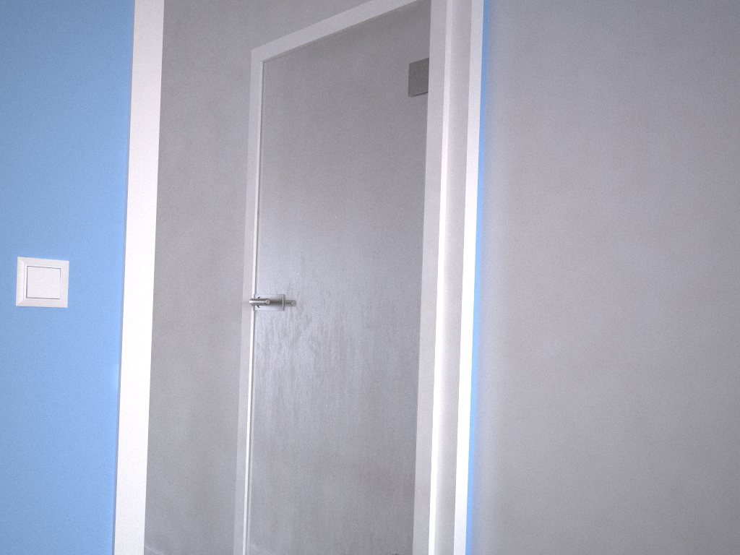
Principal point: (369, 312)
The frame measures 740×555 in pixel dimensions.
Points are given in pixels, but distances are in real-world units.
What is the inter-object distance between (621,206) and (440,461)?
2.82 feet

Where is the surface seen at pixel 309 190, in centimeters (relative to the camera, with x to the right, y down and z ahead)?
(-21, -43, 226)

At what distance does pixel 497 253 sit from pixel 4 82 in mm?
1281

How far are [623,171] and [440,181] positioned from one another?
1.66 ft

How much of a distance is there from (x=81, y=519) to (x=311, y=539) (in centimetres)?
120

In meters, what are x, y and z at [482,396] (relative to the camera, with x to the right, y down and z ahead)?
(0.33, 0.25, 1.88)

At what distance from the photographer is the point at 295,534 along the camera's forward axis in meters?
2.25

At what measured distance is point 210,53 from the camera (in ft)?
10.1

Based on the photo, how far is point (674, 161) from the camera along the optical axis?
1.50 metres

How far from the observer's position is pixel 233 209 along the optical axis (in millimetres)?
2888

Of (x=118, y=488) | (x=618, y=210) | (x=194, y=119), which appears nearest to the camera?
(x=118, y=488)

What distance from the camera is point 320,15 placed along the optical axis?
2.48m

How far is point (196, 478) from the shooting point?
305 centimetres

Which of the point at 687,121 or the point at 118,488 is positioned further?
the point at 687,121

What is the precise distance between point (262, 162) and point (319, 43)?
48cm

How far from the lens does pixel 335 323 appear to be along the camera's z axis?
2.15 meters

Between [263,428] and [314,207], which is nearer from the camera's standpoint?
[314,207]

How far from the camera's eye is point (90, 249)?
1115 millimetres

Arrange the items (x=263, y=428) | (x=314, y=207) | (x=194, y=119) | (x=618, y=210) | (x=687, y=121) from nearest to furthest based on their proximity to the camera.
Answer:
(x=687, y=121) < (x=618, y=210) < (x=314, y=207) < (x=263, y=428) < (x=194, y=119)

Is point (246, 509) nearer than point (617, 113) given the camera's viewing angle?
No

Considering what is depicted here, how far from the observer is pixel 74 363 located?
110 cm

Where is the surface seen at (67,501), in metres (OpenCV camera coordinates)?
(-0.52, 0.32, 1.09)

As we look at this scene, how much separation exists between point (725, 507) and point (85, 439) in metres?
1.32
